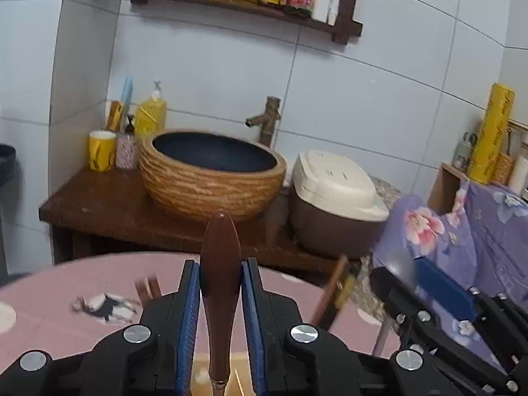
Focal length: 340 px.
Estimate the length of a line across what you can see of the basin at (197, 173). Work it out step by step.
Physical span ~ 34.3 cm
Opposite edges: (139, 163), (279, 189)
Span in the image = sqrt((279 - 139)**2 + (189 - 163)**2) = 142 px
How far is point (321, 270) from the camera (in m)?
0.771
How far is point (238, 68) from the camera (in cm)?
107.0
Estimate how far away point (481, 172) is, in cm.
94.6
